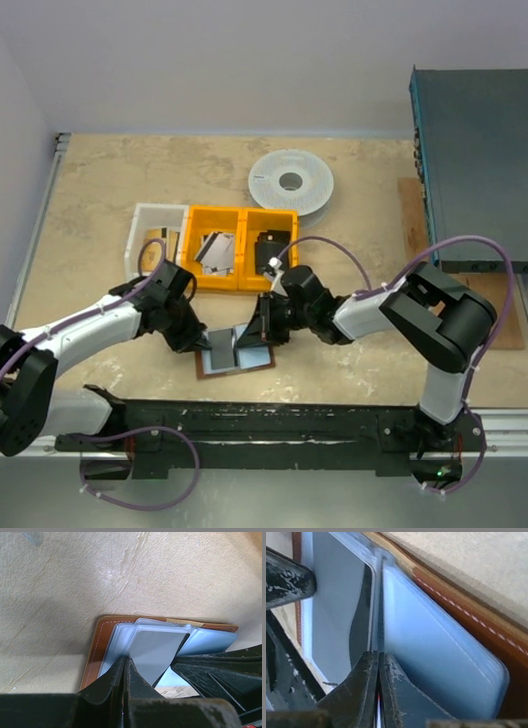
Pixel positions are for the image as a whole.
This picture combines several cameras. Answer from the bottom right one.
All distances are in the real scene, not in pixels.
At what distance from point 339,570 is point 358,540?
0.022 m

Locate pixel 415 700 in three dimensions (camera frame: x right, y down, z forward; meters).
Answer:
(0.004, 0.017, 0.093)

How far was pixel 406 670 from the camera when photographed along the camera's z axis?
0.457 feet

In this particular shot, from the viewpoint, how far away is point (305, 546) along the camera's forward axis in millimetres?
182

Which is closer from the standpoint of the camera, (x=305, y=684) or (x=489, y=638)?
(x=489, y=638)

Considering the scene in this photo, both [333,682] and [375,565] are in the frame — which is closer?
[375,565]

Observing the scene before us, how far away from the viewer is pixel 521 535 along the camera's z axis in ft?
0.293

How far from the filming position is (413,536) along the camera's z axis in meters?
0.122

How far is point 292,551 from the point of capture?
0.199 metres

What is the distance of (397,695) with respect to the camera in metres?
0.096

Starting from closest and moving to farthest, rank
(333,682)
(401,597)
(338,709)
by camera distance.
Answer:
1. (338,709)
2. (401,597)
3. (333,682)

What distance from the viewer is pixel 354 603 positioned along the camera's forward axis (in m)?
0.157

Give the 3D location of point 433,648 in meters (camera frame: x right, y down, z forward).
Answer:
(0.012, 0.006, 0.122)

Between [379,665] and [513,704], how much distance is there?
0.044m

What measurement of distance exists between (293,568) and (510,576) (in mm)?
112

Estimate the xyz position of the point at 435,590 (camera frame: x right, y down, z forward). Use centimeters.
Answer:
(1.2, -1.3, 11.8)

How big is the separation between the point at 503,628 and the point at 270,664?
278mm

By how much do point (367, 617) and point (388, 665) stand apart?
33 mm

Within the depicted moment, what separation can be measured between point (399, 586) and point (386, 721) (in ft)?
0.202

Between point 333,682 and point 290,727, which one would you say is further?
point 333,682

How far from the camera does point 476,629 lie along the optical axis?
10.9cm

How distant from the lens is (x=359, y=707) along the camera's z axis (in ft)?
0.288

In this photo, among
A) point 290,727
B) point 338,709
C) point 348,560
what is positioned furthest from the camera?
point 348,560
